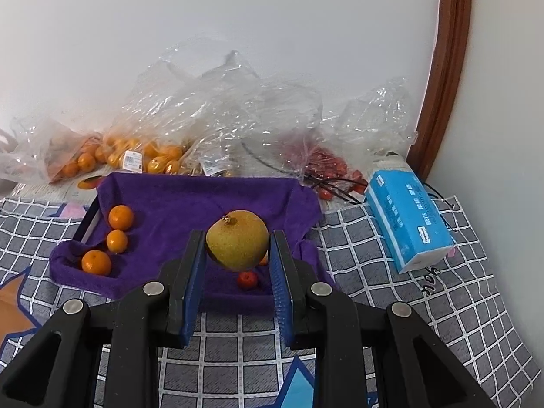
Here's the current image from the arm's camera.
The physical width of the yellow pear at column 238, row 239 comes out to 1.0 inches.
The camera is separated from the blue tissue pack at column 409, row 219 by 11.9 inches.
